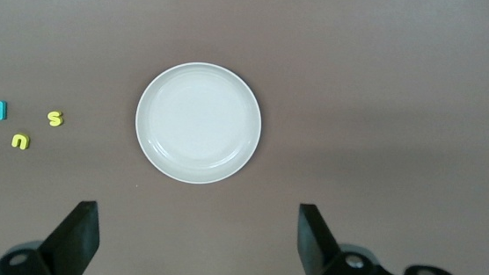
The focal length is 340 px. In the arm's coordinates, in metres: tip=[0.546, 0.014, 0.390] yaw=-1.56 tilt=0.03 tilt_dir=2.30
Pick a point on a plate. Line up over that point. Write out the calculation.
Plate: pixel (199, 112)
Where the gripper would land: (220, 91)
Gap right in the image ~ -0.035 m
Gap up in the image ~ -0.036 m
Image right, in the arm's axes = (cos(yaw), sin(yaw)) = (cos(-1.56), sin(-1.56)) = (0.011, -1.000)
Image up, in the arm's axes = (-sin(yaw), cos(yaw)) = (1.000, 0.011)
Move = gap right * image right + gap up * image up = -0.035 * (0.011, -1.000) + (-0.036) * (1.000, 0.011) = (-0.036, 0.035) m
Goal = tip + move = (0.546, 0.014) + (-0.036, 0.035) = (0.510, 0.049) m
Length of the move = sqrt((-0.036)**2 + 0.035**2) = 0.050 m
Lined up to begin with (within 0.02 m)? 0.050 >= 0.02, so no
